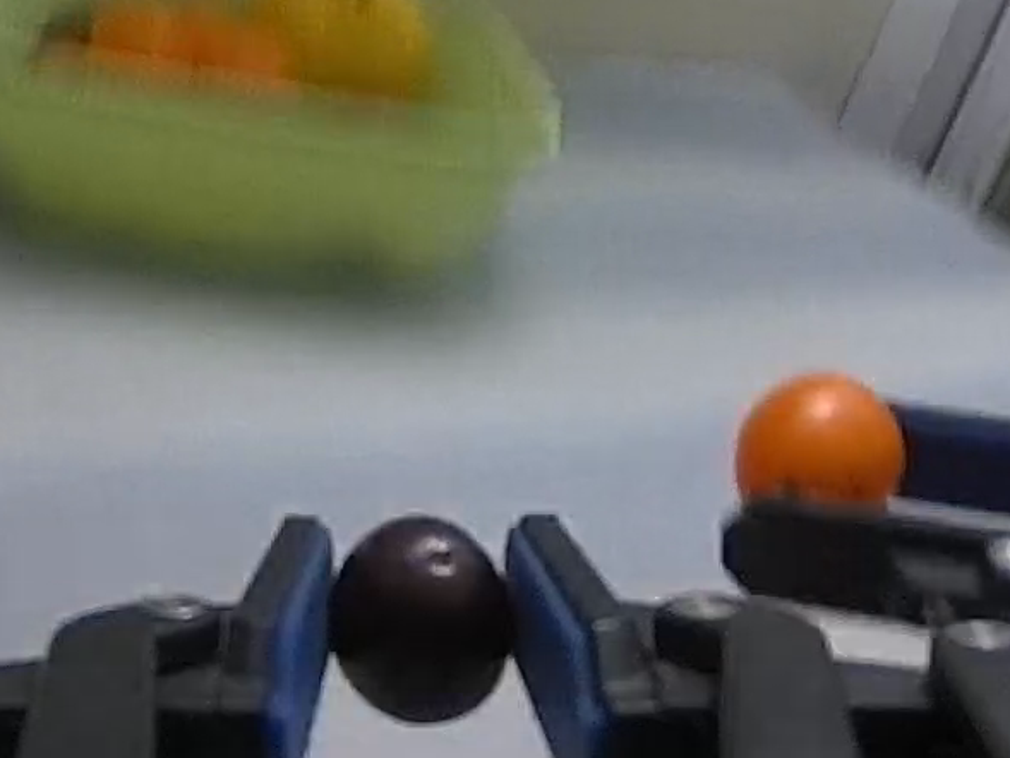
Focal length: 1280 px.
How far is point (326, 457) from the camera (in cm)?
29.1
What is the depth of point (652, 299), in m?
0.406
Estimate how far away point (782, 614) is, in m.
0.108
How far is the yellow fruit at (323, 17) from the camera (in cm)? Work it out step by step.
Actual size ≈ 6.2 cm
Opposite edges: (255, 6), (433, 36)
Size in pixels = √((433 - 255)² + (36 - 6)²) = 181 px
Depth = focal length × actual size / size in pixels = 1280 × 6.2 / 181 = 43.8 cm
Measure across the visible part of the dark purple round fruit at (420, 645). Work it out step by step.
Actual size ≈ 2.5 cm
Opposite edges: (420, 517), (420, 722)
Size in pixels = 722 - 517 = 205 px
